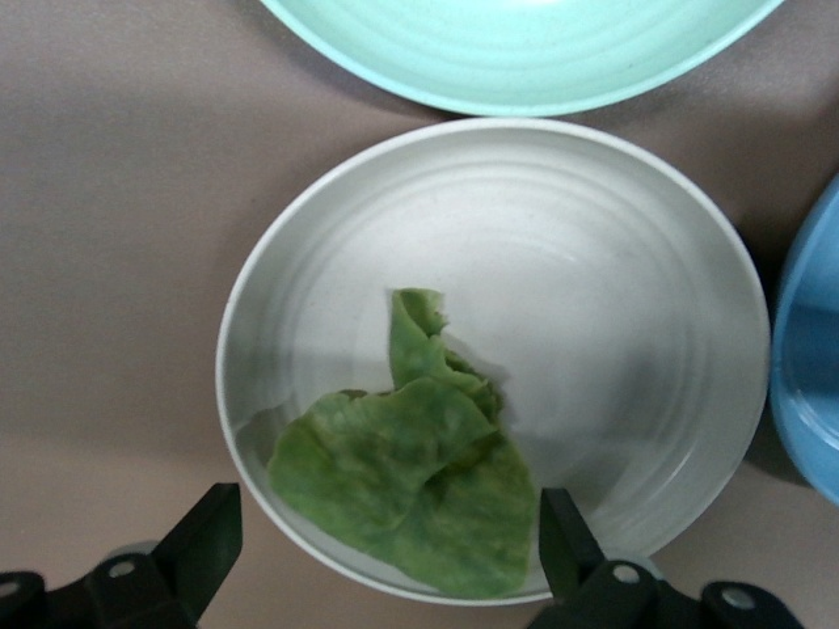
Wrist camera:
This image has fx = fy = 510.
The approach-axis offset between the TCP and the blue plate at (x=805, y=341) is 3.1 cm.
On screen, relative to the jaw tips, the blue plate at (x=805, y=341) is higher.
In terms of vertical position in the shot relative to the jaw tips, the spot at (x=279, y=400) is further up.
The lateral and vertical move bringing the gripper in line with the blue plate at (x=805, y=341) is 15.5 cm to the right and 5.2 cm up.
